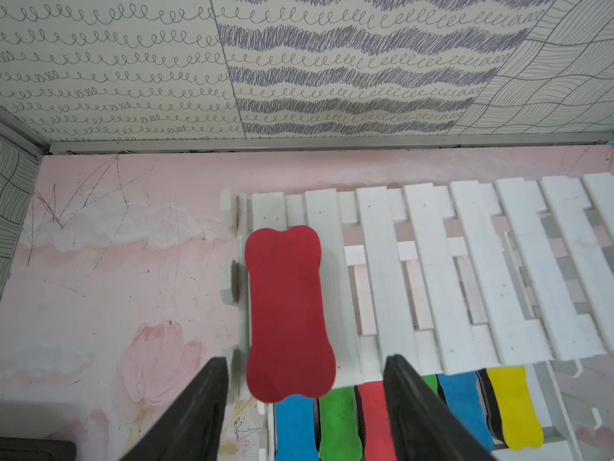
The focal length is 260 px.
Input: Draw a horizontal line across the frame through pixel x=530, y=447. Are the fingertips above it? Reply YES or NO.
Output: YES
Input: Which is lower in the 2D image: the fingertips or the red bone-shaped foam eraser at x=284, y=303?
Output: the fingertips
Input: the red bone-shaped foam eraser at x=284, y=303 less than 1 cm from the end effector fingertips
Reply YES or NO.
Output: NO
